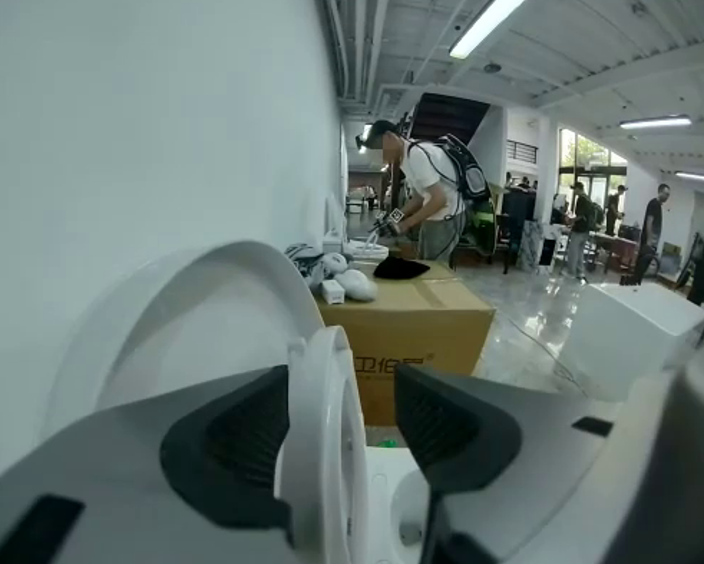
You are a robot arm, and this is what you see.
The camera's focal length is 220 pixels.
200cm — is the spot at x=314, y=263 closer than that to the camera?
Yes

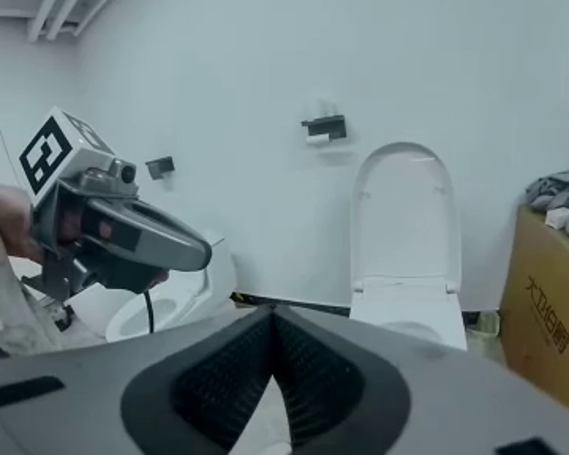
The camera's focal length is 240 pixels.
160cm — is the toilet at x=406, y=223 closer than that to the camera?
Yes

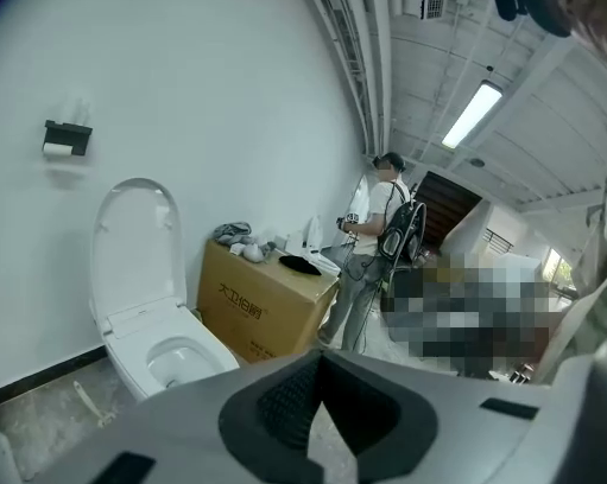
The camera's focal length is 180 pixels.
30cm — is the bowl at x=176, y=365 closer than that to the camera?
No

